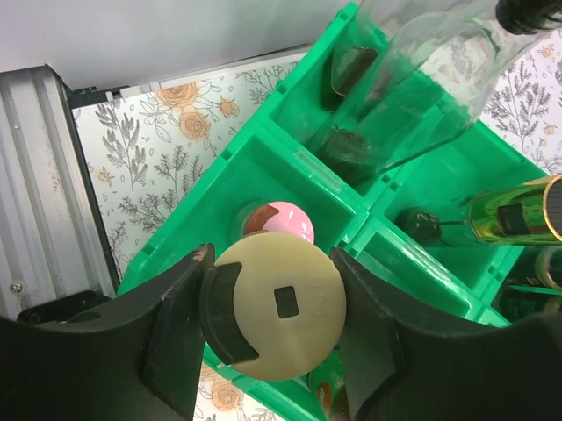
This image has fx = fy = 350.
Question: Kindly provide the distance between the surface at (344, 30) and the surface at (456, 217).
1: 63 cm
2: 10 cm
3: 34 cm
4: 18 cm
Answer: 4

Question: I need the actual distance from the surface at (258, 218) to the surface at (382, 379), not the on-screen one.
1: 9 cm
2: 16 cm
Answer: 2

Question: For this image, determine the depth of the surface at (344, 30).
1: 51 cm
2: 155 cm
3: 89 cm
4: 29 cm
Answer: 4

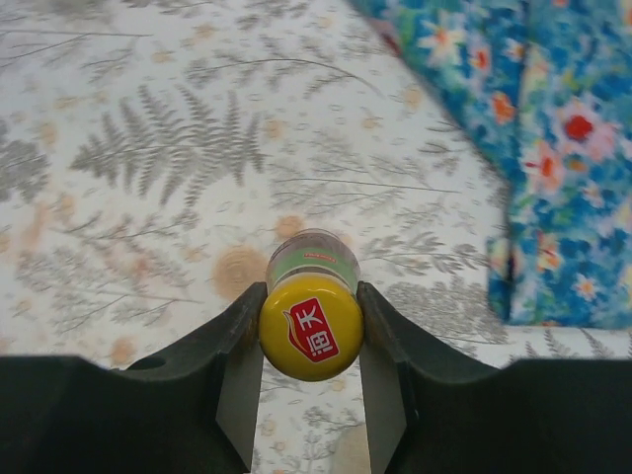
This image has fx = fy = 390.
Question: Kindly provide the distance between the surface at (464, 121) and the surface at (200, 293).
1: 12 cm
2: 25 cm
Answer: 2

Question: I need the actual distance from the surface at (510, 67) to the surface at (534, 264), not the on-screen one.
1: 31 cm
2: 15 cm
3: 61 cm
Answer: 2

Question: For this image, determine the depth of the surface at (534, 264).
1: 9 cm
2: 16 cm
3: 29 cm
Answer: 3

